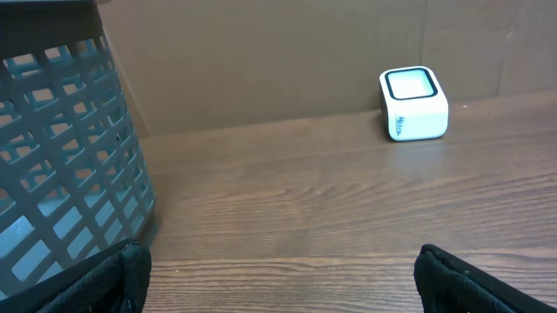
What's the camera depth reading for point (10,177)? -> Looks like 17.8 cm.
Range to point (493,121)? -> Close to 47.4 cm.
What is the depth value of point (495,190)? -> Around 33.5 cm.
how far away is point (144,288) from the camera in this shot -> 9.6 cm, roughly.
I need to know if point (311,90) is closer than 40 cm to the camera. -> No
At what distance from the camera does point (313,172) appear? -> Roughly 43.5 cm.
